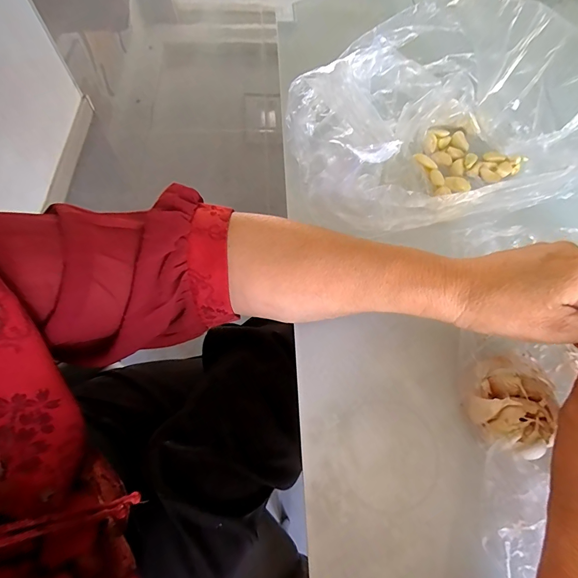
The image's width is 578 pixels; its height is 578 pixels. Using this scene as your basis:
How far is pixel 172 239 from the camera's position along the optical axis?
0.255 meters

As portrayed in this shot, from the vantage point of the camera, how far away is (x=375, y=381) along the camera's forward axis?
0.262 metres

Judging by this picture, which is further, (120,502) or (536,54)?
(120,502)

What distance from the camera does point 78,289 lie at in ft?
0.739

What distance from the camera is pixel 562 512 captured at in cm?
17.1

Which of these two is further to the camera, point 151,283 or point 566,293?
point 151,283

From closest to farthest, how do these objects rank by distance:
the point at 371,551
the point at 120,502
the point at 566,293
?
the point at 566,293 < the point at 371,551 < the point at 120,502

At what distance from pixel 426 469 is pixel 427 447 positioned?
0.013m

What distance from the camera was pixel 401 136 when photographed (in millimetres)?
352

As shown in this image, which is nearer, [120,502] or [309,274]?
[309,274]

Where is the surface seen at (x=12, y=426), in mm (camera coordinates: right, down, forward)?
(-154, 77, 208)

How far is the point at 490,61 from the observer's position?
284mm

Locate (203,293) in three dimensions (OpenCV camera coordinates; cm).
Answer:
(-6.3, 0.4, 27.1)

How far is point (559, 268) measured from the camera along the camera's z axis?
0.189m

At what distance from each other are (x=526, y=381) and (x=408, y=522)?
0.122 metres

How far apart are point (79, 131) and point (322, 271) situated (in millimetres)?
1368

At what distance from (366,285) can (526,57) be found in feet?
0.718

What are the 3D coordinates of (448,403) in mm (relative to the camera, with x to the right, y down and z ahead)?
(115, 82, 248)

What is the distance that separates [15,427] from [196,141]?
1484 millimetres

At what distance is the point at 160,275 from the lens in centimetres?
25.1

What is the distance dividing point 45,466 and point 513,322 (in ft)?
0.950

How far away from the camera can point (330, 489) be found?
229 mm

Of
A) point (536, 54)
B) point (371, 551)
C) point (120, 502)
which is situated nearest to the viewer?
point (371, 551)
